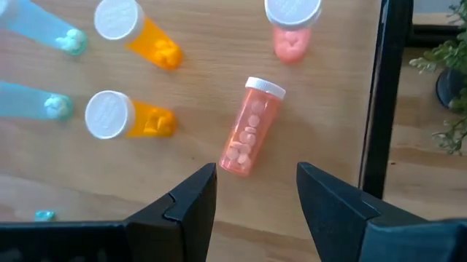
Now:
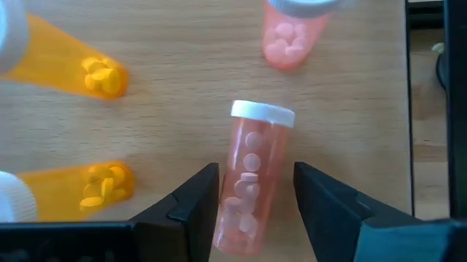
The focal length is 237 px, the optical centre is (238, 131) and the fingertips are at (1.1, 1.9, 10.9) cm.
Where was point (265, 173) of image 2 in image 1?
[260, 129]
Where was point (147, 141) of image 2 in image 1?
[188, 99]
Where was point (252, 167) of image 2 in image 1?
[252, 123]
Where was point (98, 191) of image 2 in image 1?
[155, 124]
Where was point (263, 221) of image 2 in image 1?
[252, 160]
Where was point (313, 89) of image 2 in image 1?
[304, 78]
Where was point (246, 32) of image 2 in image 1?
[266, 34]
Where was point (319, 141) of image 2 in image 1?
[303, 114]
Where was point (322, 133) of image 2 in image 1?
[305, 109]
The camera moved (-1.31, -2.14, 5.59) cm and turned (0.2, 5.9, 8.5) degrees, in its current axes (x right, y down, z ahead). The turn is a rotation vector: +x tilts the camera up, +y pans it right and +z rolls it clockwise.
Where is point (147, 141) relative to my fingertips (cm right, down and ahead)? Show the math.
In image 1: (188, 99)
Lens distortion: small
With the camera's turn undone = (188, 99) rotated by (-0.2, -5.9, -8.5) degrees = (158, 109)
Shift in y = 109 - 141 = -32 px
Pixels from centre = 109 - 131 = -22 px
Depth = (focal length * move down - pixels from centre * move ahead) / shift = (237 * (-2.14) - (-22) * 5.59) / (-32) = (-507.18 - (-122.98)) / (-32) = -384.2 / (-32) = 12.0 cm
Right of the camera = (x - centre x) * depth / focal length = (147 - 238) * 12.0 / 237 = -4.6 cm
Down from the camera = (y - centre y) * depth / focal length = (141 - 131) * 12.0 / 237 = 0.5 cm
From the fingertips = (right, down, depth) - fingertips = (-4.6, 0.5, 12.0) - (1.1, 1.9, 10.9) = (-5.7, -1.4, 1.1) cm
Between the fingers? no
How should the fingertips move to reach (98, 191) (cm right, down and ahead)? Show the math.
In image 1: (155, 124)
Lens distortion: small
With the camera's turn undone = (155, 124) rotated by (-0.2, -5.9, -8.5) degrees = (126, 139)
Shift in y = 139 - 191 = -52 px
Pixels from centre = 139 - 131 = 8 px
Depth = (focal length * move down - pixels from centre * move ahead) / shift = (237 * (-2.14) - 8 * 5.59) / (-52) = (-507.18 - 44.72) / (-52) = -551.9 / (-52) = 10.6 cm
Right of the camera = (x - centre x) * depth / focal length = (98 - 238) * 10.6 / 237 = -6.3 cm
Down from the camera = (y - centre y) * depth / focal length = (191 - 131) * 10.6 / 237 = 2.7 cm
From the fingertips = (right, down, depth) - fingertips = (-6.3, 2.7, 10.6) - (1.1, 1.9, 10.9) = (-7.4, 0.8, -0.3) cm
Between the fingers? no
